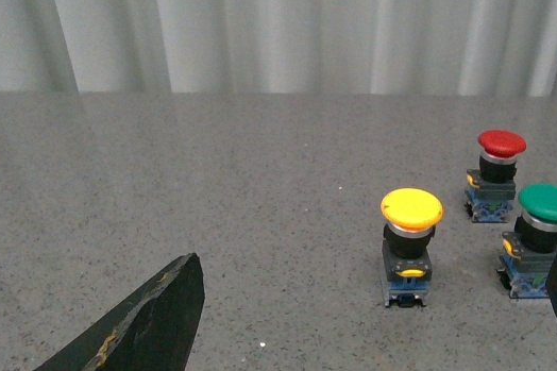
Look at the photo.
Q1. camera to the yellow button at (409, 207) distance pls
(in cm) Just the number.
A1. 26.4

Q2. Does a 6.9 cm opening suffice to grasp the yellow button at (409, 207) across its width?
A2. yes

